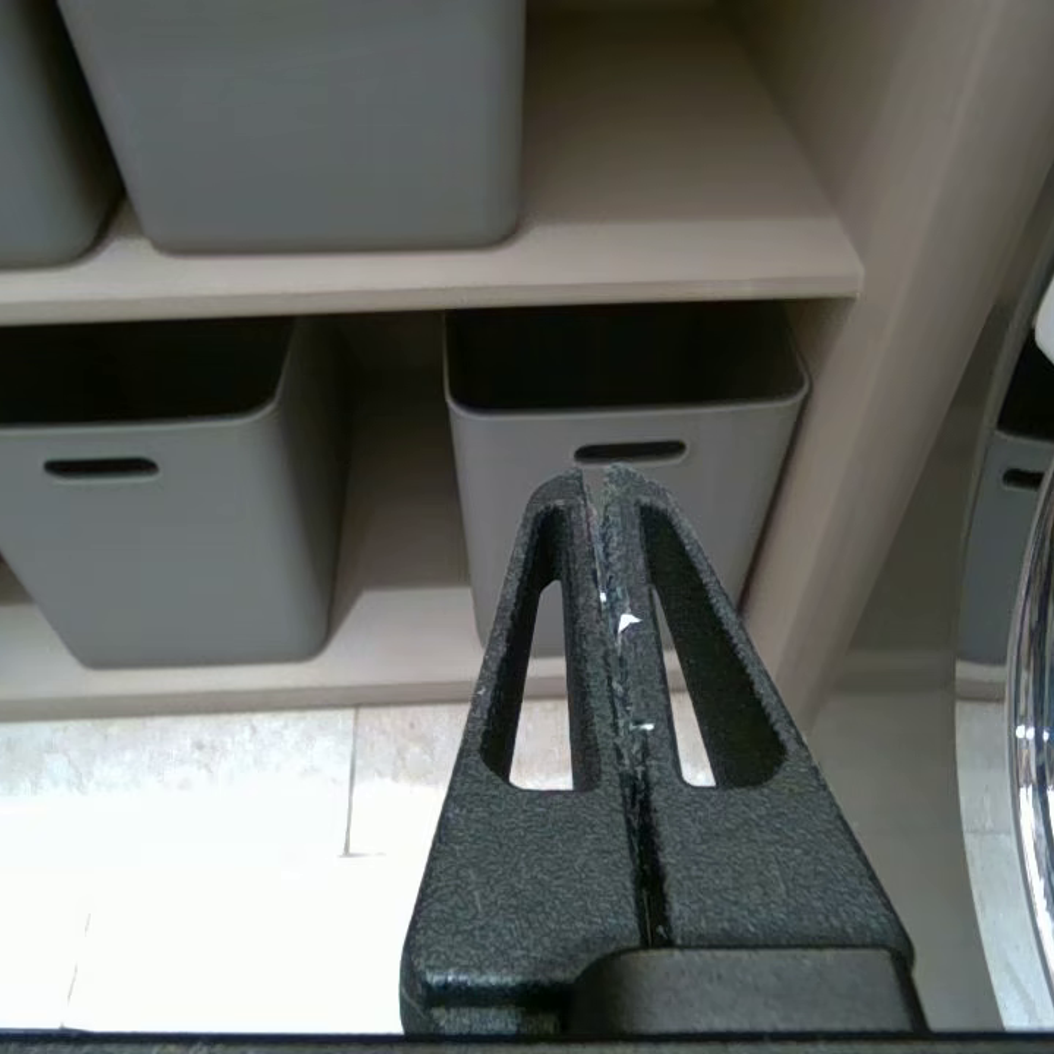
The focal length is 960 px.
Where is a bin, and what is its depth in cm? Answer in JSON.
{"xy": [537, 382], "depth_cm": 91.5}
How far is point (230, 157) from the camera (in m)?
0.526
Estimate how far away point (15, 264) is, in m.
0.562
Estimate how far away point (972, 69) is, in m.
0.435
